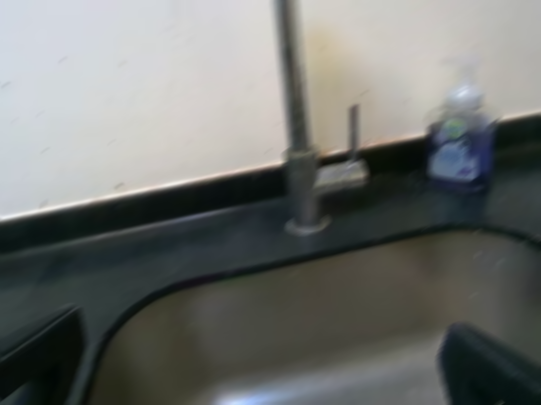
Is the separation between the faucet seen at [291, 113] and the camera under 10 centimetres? no
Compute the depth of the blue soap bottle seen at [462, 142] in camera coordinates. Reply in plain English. Close to 33.3 centimetres.
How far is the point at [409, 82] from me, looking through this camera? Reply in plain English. Looks like 36.4 centimetres.
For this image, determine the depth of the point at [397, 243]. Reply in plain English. Its depth is about 30.7 centimetres.
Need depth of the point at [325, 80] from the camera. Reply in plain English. 35.1 centimetres, roughly.
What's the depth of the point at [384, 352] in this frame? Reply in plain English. Approximately 29.6 centimetres.
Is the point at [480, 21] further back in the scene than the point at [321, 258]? yes
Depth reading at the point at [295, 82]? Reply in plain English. About 29.2 centimetres from the camera.
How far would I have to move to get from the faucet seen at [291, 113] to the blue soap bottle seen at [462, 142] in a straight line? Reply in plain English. It comes to 16.0 centimetres.
